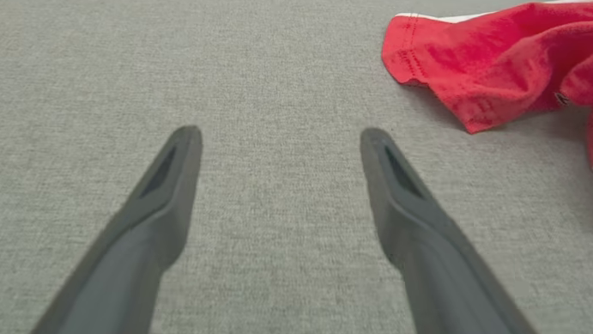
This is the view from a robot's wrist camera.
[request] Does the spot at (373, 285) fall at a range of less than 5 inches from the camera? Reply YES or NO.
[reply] NO.
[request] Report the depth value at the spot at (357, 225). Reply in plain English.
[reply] Its depth is about 7.1 inches.
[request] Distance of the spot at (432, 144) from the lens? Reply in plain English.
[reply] 8.6 inches or so.
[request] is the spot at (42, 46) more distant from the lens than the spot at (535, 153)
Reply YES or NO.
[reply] YES.
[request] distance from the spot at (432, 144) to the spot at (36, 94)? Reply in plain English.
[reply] Estimated: 8.4 inches.
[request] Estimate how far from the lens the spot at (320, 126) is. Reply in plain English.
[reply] The depth is 8.7 inches.
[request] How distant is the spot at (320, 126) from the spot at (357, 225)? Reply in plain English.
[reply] Somewhere around 2.4 inches.
